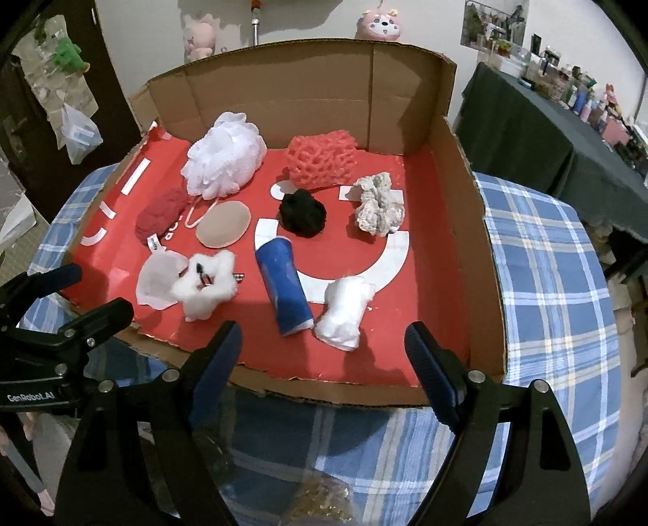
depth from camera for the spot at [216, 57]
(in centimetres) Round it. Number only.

19

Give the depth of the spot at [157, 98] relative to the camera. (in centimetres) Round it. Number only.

23

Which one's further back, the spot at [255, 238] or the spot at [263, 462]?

spot at [255, 238]

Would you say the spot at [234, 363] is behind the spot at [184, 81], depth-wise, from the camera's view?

Nope.

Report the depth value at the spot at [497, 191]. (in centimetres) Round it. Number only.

25

